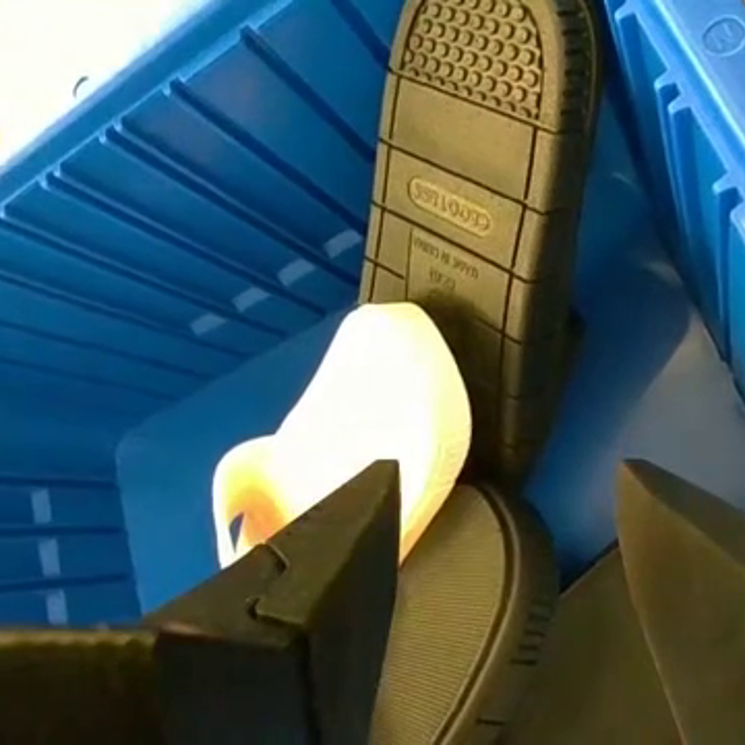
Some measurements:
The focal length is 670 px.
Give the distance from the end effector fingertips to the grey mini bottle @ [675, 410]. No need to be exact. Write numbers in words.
not in view
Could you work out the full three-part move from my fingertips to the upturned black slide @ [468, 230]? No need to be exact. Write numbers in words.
zero inches left, then one inch up, then five inches forward
